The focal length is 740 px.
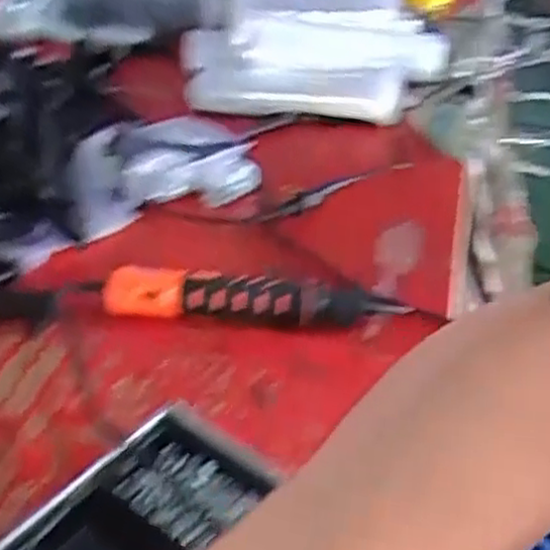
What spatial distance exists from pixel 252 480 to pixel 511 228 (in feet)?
2.24

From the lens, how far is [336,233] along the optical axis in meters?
0.92

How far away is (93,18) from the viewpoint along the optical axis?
47.45 inches

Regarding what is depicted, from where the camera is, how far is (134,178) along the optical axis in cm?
78.7

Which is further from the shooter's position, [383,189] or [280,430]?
[383,189]

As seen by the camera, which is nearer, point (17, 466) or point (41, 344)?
point (17, 466)

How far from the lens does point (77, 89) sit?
99.0 centimetres

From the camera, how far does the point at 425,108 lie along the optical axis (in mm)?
967

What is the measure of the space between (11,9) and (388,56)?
2.021ft

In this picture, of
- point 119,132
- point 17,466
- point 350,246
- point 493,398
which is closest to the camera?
point 493,398

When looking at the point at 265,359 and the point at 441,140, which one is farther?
the point at 441,140

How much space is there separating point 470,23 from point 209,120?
1.643ft

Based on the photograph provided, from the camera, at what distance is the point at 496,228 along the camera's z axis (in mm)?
1034

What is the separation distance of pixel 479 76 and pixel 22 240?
2.244 ft

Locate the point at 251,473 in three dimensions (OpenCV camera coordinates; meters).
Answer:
(-0.016, 0.135, 0.500)

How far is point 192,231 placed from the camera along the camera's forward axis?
2.546 feet

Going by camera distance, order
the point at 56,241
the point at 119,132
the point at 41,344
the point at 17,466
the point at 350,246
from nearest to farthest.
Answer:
1. the point at 17,466
2. the point at 41,344
3. the point at 56,241
4. the point at 119,132
5. the point at 350,246

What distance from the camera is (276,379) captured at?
604 millimetres

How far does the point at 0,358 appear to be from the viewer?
60.1 cm

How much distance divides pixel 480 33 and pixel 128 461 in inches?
37.88

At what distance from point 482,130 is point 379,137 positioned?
13.2cm

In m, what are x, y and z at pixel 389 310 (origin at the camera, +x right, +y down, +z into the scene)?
(0.104, 0.033, 0.681)

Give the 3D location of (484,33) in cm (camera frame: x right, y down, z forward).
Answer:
(33.7, -38.7, 121.6)
